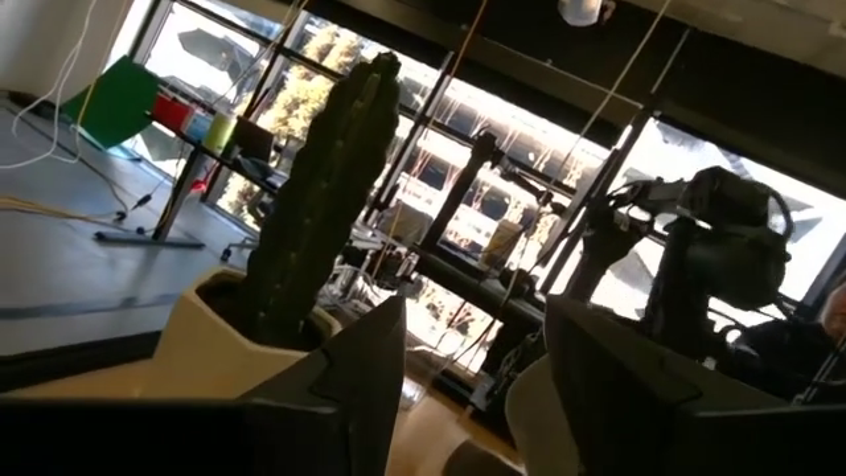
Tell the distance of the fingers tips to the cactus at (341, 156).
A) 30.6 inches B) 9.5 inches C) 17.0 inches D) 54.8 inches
B
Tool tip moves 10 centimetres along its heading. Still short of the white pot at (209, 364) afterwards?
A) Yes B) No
A
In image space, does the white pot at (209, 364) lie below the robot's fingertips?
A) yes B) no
A
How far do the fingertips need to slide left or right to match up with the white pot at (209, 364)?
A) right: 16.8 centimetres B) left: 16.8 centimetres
B
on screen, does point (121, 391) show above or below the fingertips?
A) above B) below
B
